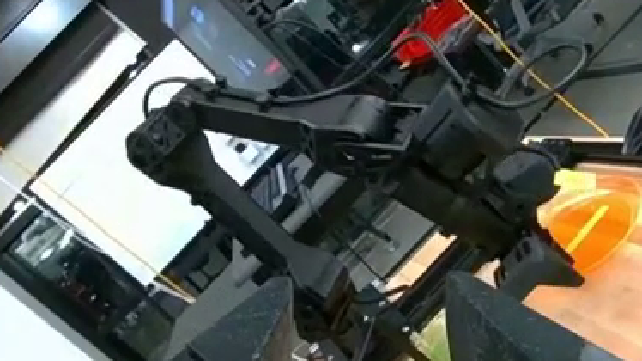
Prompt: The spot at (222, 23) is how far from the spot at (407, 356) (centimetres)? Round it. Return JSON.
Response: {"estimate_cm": 73}

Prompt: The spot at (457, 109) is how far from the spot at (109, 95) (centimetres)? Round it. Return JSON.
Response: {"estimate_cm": 330}

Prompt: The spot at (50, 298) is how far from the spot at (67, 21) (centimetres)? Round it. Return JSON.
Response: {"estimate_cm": 167}

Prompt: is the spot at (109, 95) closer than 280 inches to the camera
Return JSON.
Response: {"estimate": true}

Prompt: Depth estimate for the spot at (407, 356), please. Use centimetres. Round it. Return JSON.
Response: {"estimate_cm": 67}

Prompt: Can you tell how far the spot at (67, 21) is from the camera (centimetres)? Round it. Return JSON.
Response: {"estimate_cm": 328}

